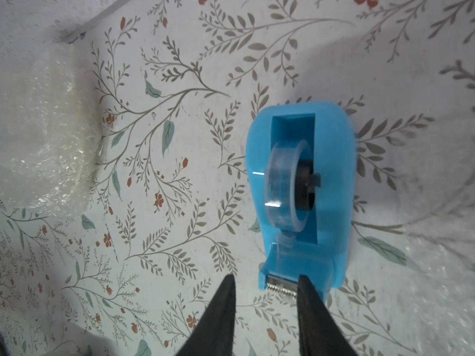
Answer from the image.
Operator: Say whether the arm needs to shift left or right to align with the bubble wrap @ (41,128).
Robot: left
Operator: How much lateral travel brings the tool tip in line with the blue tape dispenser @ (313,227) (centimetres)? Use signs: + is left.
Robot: -2.5
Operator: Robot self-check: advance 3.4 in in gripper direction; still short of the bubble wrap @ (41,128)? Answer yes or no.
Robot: Yes.
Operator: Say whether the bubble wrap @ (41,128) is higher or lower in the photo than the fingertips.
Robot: Higher.
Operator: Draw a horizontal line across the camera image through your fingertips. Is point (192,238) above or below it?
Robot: Above.
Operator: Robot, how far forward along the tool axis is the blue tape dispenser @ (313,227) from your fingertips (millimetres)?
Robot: 25
